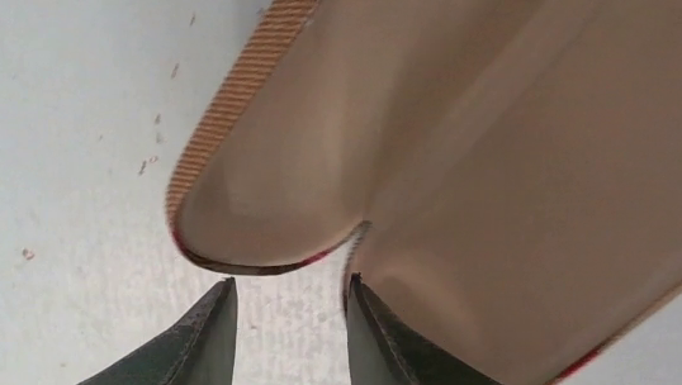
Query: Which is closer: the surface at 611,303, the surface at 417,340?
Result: The surface at 417,340
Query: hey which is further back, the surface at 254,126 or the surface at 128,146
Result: The surface at 128,146
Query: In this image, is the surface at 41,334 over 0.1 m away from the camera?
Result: Yes
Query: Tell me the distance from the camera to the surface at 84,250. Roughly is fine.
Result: 0.17 m
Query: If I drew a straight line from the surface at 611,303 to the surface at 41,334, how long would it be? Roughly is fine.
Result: 0.19 m
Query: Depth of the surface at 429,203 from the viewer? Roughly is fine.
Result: 0.16 m
